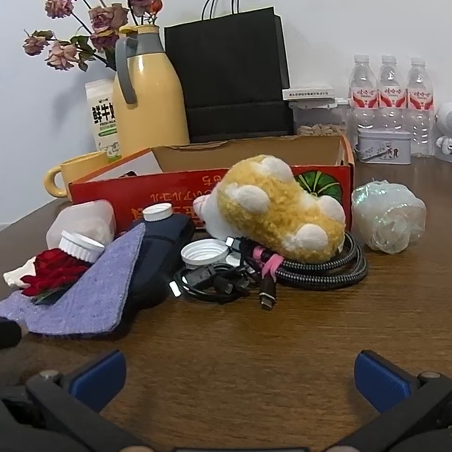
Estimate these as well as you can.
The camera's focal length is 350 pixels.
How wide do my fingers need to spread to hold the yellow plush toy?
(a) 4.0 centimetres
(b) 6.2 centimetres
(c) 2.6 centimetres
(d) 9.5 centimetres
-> b
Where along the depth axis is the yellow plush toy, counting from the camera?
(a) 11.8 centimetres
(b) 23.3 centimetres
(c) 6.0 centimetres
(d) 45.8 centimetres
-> b
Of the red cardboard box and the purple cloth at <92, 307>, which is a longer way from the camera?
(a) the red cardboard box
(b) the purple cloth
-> a
